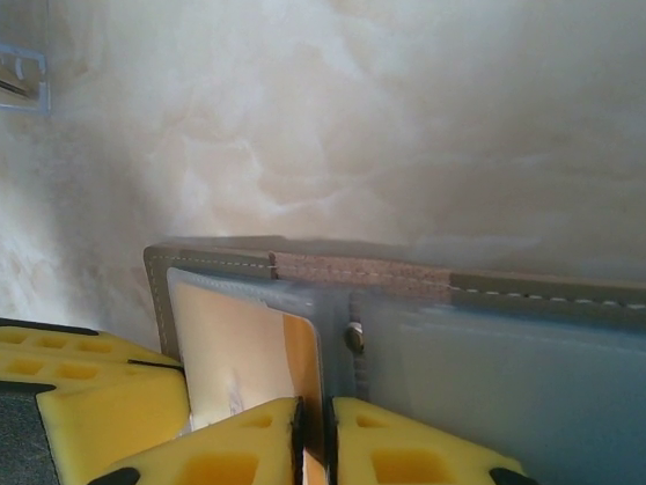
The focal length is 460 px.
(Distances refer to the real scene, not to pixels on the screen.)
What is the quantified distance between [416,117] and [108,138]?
108 millimetres

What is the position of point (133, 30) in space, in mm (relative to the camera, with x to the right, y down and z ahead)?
(-51, -57, 121)

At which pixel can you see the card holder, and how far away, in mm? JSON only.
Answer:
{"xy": [547, 370], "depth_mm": 67}

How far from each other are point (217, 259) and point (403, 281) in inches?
2.18

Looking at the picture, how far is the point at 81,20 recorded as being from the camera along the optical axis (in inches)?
5.37

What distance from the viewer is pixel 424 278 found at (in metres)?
0.083

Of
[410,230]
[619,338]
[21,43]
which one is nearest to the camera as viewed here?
[619,338]

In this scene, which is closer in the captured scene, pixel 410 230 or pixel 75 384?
pixel 410 230

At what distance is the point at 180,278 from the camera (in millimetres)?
126

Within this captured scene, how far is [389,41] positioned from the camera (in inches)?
3.03

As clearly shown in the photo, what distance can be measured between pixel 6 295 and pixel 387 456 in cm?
27.8

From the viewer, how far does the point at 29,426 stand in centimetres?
9.8

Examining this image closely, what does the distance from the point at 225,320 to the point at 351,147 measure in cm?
5.3

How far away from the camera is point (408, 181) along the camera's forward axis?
0.266 feet

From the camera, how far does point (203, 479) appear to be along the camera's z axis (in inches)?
2.73

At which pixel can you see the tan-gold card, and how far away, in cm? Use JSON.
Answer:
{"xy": [233, 336], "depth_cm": 11.1}

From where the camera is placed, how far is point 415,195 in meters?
0.081

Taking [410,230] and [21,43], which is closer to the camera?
[410,230]

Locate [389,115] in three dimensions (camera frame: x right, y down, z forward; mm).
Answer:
(12, -22, 80)
